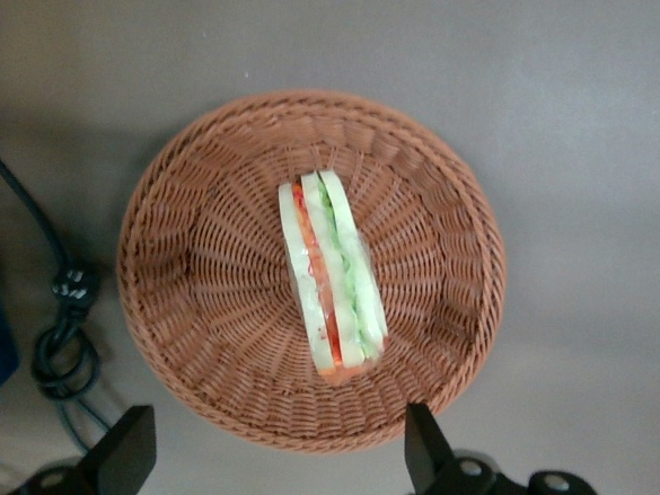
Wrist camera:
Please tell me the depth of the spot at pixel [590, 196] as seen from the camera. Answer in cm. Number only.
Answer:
34.7
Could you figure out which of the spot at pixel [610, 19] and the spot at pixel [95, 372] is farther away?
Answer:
spot at pixel [95, 372]
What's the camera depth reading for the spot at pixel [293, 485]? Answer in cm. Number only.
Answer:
44.9
